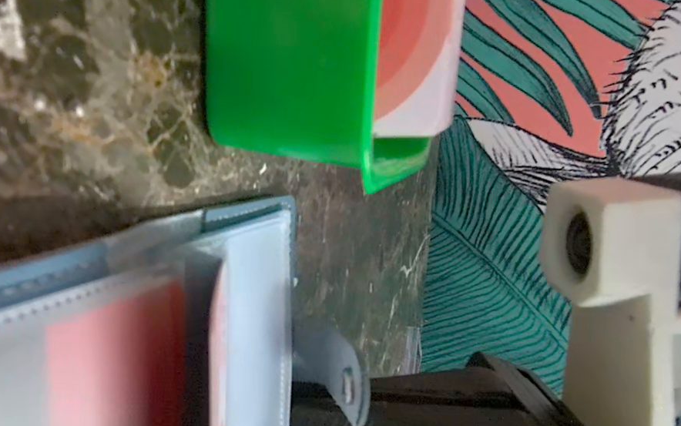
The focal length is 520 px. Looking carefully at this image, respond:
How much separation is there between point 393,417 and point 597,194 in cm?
7.7

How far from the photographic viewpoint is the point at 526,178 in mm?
683

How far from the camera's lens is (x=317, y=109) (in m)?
0.107

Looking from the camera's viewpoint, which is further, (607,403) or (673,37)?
(673,37)

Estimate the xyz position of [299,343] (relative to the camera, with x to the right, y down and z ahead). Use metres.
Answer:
(-0.013, 0.038, 0.160)

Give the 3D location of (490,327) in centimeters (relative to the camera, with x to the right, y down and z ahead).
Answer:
(17.8, 13.7, 69.6)

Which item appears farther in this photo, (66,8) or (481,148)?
(481,148)

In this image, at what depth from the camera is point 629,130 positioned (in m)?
0.659

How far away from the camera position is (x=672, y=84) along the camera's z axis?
0.649m

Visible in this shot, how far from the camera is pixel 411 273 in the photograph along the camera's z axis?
1.674 feet

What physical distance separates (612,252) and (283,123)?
0.093 metres

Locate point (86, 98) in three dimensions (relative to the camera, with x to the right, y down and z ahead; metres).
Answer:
(-0.042, -0.018, 0.082)

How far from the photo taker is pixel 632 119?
0.658 m

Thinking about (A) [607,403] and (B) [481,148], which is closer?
(A) [607,403]

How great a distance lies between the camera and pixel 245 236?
13.5cm

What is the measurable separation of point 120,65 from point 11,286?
4.4 centimetres

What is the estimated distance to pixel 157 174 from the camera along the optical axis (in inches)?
4.05

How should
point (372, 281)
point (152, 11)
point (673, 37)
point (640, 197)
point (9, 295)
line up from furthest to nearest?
point (673, 37) > point (372, 281) > point (640, 197) > point (152, 11) > point (9, 295)

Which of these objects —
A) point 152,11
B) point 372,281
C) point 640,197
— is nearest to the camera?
point 152,11

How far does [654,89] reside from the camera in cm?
65.3

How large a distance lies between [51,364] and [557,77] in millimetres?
680

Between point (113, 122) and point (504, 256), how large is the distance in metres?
0.646

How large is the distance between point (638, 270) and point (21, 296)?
147 mm
